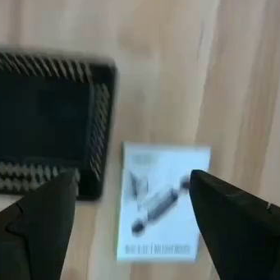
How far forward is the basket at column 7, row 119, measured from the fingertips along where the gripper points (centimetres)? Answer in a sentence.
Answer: The basket at column 7, row 119 lies ahead of the gripper tips, along the gripper axis, by 13.4 cm.
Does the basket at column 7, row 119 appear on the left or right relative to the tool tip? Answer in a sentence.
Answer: To grasp the basket at column 7, row 119, the jaws have to slide left.
